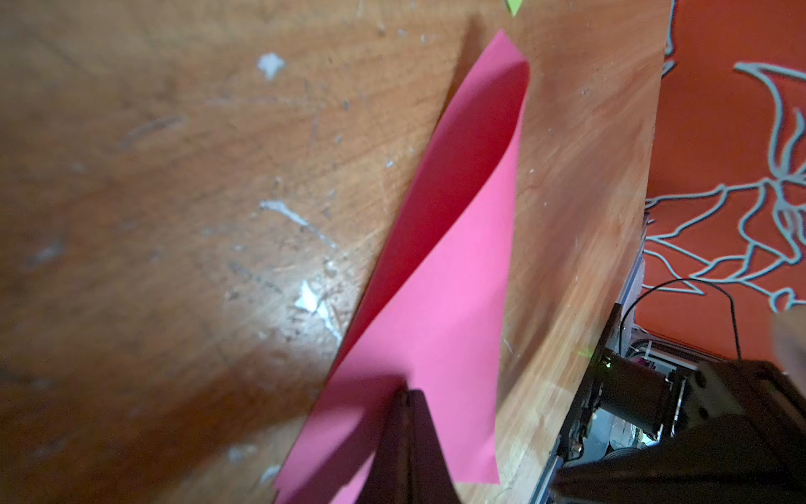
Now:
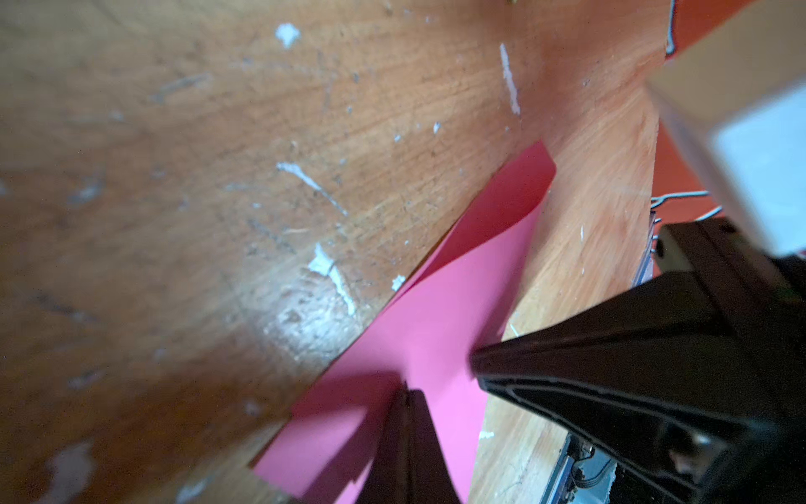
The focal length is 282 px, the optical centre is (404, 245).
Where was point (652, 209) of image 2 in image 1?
[646, 210]
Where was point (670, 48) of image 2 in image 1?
[669, 49]
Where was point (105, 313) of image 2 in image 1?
[70, 378]
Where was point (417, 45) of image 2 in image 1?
[412, 66]
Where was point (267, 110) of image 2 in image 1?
[249, 147]
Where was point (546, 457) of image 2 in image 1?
[537, 457]
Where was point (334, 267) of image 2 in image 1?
[322, 302]
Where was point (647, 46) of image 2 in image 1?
[646, 49]
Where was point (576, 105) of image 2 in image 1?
[574, 115]
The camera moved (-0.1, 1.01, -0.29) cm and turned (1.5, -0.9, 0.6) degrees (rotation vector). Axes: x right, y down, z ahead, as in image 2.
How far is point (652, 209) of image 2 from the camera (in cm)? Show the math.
Match in image 1: (646, 210)
Lens distortion: small
Without the rotation = (646, 210) rotated by (-1.5, 0.9, -0.6) degrees = (653, 214)
Shift in y = 214 − 209 = 5 px, too small to triangulate
Depth ≈ 49.2 cm
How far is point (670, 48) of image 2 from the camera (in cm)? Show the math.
Match in image 1: (669, 49)
Lens distortion: small, but non-square pixels can throw off triangulation
Depth ≈ 40.9 cm
